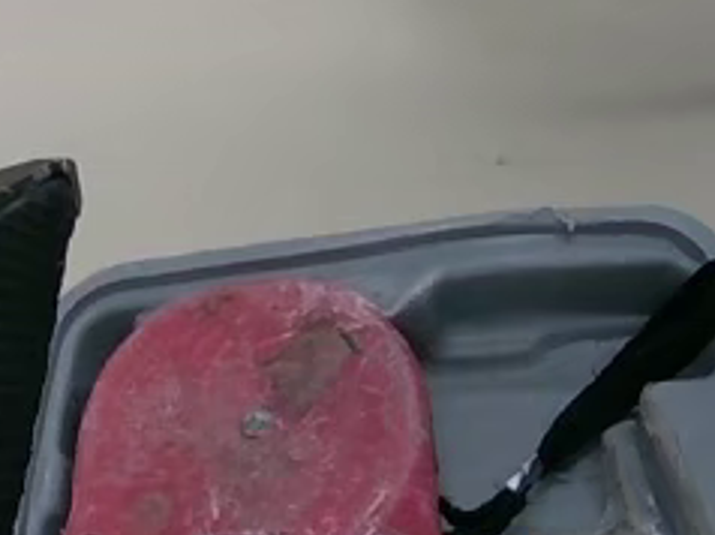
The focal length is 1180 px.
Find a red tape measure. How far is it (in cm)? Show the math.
Pixel: (250, 458)
Edges: (71, 477), (433, 444)
Size in the image = √((433 - 71)² + (477 - 444)²) = 364 px
Physical size ≈ 6.0 cm
Depth = focal length × physical size / size in the image = 1180 × 6.0 / 364 = 19.5 cm
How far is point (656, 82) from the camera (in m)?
0.259
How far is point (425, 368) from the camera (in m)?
0.212
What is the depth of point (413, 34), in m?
0.282
